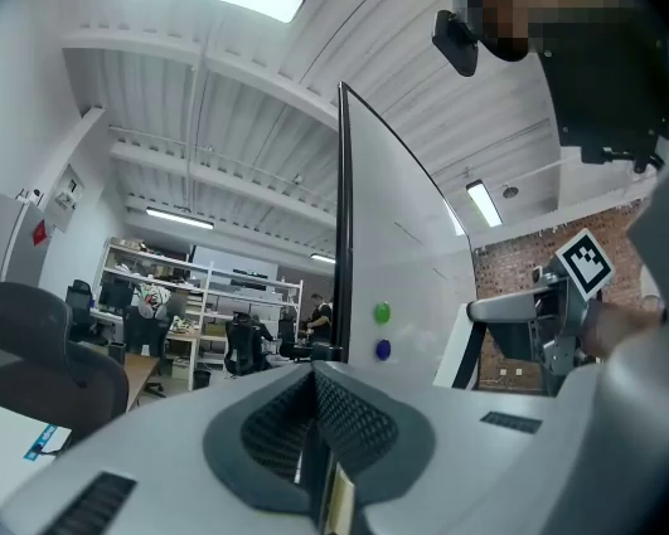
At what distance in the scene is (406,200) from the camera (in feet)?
1.434

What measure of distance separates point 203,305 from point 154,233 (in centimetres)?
205.0

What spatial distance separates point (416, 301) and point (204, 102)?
2.473 m

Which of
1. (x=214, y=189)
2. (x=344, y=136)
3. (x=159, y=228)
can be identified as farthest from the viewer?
(x=159, y=228)

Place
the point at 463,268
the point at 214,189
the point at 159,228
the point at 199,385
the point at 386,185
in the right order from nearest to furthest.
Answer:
1. the point at 386,185
2. the point at 463,268
3. the point at 199,385
4. the point at 214,189
5. the point at 159,228

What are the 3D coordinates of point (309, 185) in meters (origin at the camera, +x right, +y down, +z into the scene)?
(-0.368, -1.250, 2.736)

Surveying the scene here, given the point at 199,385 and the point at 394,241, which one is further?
the point at 199,385

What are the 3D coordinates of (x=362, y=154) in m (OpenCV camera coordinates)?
(0.057, -0.221, 0.340)

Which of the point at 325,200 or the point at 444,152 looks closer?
the point at 444,152

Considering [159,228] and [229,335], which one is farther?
[159,228]

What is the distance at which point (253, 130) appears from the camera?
68.89 inches

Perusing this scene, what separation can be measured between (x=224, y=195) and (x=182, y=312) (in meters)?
2.181

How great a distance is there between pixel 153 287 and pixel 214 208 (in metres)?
2.341

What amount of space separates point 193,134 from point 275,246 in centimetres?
297.8

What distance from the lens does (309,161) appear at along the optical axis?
7.457 feet

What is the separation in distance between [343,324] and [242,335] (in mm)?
2747

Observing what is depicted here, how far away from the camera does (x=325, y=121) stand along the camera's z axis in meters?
1.465

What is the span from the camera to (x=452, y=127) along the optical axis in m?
1.640

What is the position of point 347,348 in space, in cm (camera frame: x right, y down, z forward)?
(1.6, 9.6, 21.8)

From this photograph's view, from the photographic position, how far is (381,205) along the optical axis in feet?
1.116

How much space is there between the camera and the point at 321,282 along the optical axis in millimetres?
4896

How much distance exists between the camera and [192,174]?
2038mm

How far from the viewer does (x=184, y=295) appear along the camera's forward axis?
2.826 m
